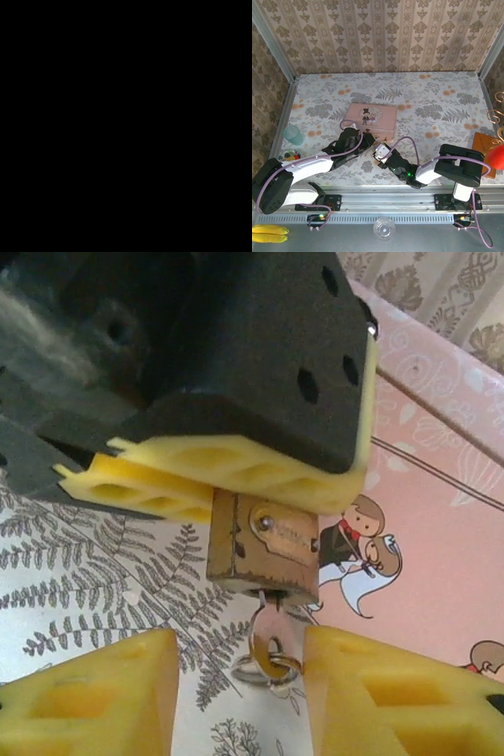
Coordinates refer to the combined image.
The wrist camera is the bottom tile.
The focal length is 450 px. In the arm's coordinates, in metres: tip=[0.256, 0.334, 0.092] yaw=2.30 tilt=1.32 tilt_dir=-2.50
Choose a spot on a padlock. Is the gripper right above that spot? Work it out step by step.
Padlock: at (262, 549)
Going straight down, the gripper lands at: (240, 651)
Offset right in the picture: about -0.002 m
Offset up in the picture: about 0.010 m
Picture right, in the arm's axes = (cos(yaw), sin(yaw)) = (cos(2.30), sin(2.30)) = (-0.666, 0.746)
Picture up, in the arm's axes = (-sin(yaw), cos(yaw)) = (-0.746, -0.666)
Move = offset right * picture right + offset up * picture up = -0.002 * (-0.666, 0.746) + 0.010 * (-0.746, -0.666) = (-0.006, -0.008) m
Goal = tip + move = (0.256, 0.334) + (-0.006, -0.008) = (0.250, 0.326) m
Distance to move = sqrt((-0.006)^2 + (-0.008)^2) = 0.010 m
Lined up (within 0.02 m)? 0.010 < 0.02, so yes
